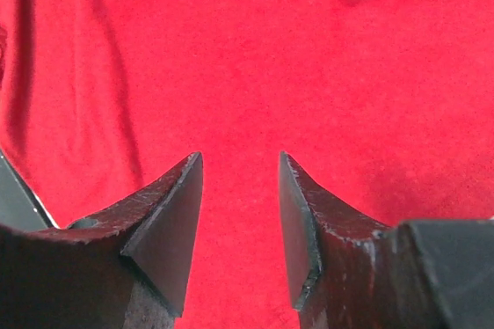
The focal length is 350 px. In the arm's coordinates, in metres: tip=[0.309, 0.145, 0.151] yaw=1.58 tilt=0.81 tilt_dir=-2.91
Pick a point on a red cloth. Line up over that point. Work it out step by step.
Red cloth: pixel (348, 39)
Going straight down, the gripper lands at: (285, 127)
Error right in the image ~ 0.049 m
Error up in the image ~ 0.070 m
Image right, in the arm's axes = (cos(yaw), sin(yaw)) = (cos(1.58), sin(1.58)) = (-0.009, 1.000)
Image up, in the arm's axes = (-sin(yaw), cos(yaw)) = (-1.000, -0.009)
Move = error right * image right + error up * image up = 0.049 * (-0.009, 1.000) + 0.070 * (-1.000, -0.009) = (-0.070, 0.048) m
Target = tip + move = (0.309, 0.145) + (-0.070, 0.048) = (0.239, 0.193) m
Distance to move = sqrt((-0.070)**2 + 0.048**2) = 0.085 m
Already lined up (within 0.02 m)? 0.085 >= 0.02, so no
